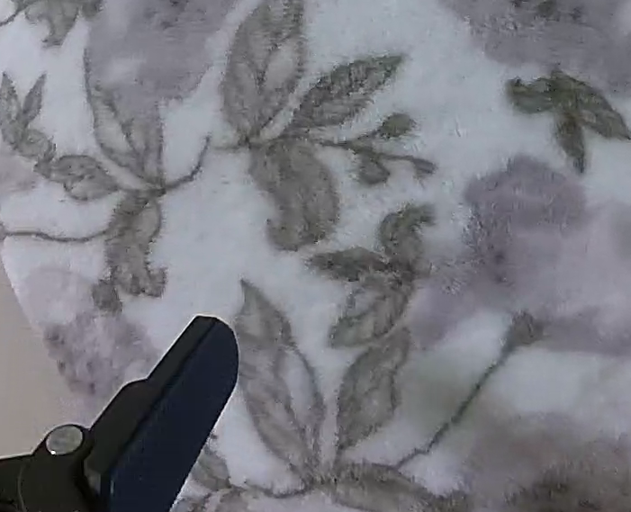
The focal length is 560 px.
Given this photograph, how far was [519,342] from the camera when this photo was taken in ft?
0.459

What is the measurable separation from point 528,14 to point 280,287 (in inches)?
4.11

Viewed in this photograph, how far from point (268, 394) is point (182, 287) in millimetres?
41

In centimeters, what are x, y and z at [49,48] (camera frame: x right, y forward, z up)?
(-10.6, 18.3, 7.1)

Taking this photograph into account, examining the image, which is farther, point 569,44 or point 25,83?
point 25,83

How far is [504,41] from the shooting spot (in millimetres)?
137

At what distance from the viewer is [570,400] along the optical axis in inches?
5.38

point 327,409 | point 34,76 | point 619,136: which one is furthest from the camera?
point 34,76

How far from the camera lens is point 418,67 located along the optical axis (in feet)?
0.474

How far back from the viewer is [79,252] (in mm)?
179

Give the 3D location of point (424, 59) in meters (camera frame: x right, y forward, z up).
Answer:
(0.029, 0.144, 0.054)

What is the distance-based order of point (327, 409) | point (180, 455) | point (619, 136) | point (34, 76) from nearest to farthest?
1. point (180, 455)
2. point (619, 136)
3. point (327, 409)
4. point (34, 76)

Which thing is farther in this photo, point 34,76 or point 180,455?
point 34,76

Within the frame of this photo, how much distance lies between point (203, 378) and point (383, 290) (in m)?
0.060

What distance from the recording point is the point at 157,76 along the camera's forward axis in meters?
0.168

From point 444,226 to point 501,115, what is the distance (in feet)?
0.111

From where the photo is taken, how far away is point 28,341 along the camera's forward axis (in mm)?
189

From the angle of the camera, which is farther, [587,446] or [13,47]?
[13,47]

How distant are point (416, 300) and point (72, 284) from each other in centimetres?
11.7

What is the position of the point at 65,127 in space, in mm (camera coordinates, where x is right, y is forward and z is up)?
(-91, 180, 40)

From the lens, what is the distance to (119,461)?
77mm

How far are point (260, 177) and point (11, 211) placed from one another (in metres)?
0.106

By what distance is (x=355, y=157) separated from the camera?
151 millimetres
